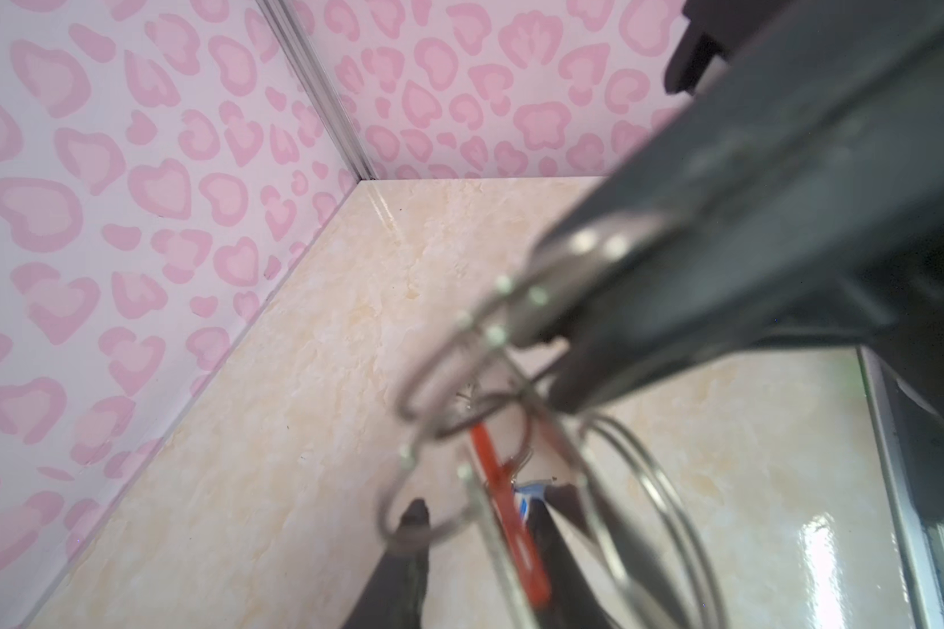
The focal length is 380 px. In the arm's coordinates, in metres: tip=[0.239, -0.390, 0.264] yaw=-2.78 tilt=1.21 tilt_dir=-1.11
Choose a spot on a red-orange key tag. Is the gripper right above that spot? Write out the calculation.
Red-orange key tag: pixel (511, 522)
Spot straight below the gripper: (566, 619)
Gap right in the picture: about 0.014 m (measured in the arm's xy plane; from this camera angle, the point appears left of the landing spot)
Gap up in the picture: about -0.006 m (measured in the arm's xy plane; from this camera angle, the point appears above the landing spot)
Picture right, in the arm's axes = (cos(yaw), sin(yaw)) = (cos(-2.78), sin(-2.78)) = (-0.935, -0.354)
Picture up, in the arm's axes = (-sin(yaw), cos(yaw)) = (0.354, -0.935)
Move = gap right * picture right + gap up * picture up = 0.014 * (-0.935, -0.354) + (-0.006) * (0.354, -0.935) = (-0.015, 0.001) m
Target = tip + move = (0.239, -0.390) + (-0.015, 0.001) = (0.224, -0.389) m
Distance to move = sqrt((-0.015)^2 + 0.001^2) = 0.015 m
Lined up (within 0.02 m)? 0.015 < 0.02, so yes
